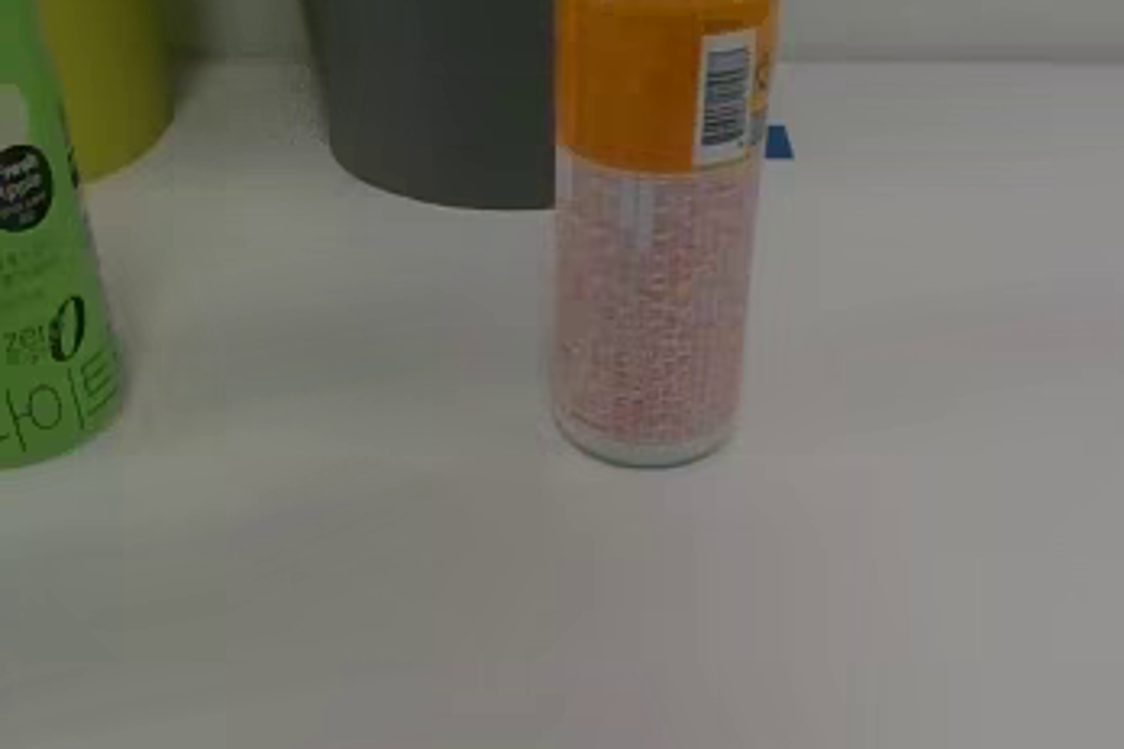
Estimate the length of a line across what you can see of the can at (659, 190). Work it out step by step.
True span ≈ 4.9 cm
Edge pixels: (556, 185), (756, 195)
Span in pixels = √((756 − 556)² + (195 − 185)²) = 200 px
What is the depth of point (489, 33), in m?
0.44
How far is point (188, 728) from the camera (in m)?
0.27
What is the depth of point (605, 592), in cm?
30.9
